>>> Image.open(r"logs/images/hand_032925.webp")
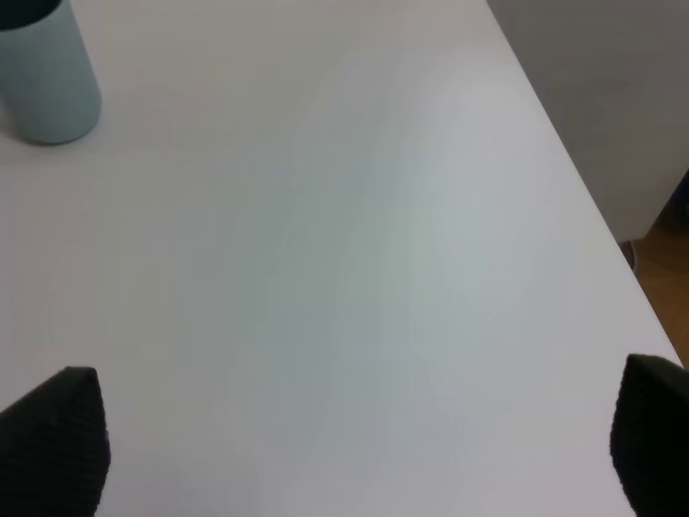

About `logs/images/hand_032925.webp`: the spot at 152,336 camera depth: 0.377 metres
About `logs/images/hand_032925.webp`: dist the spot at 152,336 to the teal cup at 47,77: 0.182 metres
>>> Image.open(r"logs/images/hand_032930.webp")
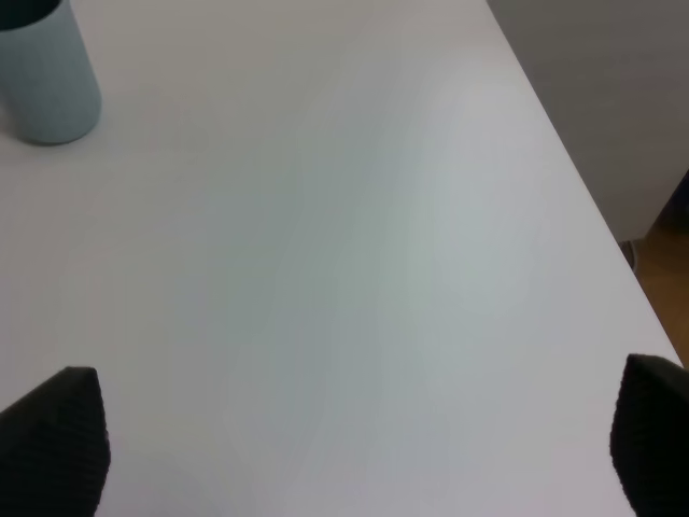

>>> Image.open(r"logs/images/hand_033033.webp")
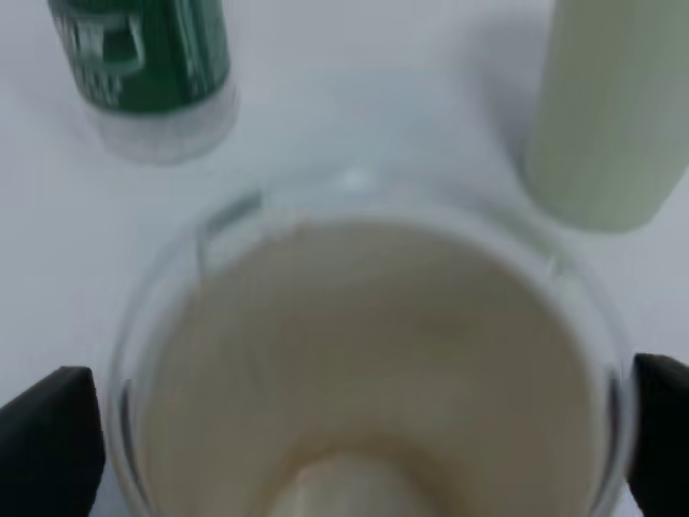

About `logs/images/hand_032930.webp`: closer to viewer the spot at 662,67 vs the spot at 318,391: The spot at 318,391
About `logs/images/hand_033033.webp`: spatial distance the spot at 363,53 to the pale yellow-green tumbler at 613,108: 0.139 metres
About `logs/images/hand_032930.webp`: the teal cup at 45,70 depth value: 0.414 metres
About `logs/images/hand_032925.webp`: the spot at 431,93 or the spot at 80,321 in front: The spot at 80,321
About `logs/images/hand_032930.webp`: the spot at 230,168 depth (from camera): 0.466 metres
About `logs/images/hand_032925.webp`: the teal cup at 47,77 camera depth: 0.418 metres
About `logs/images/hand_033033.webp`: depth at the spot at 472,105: 0.288 metres
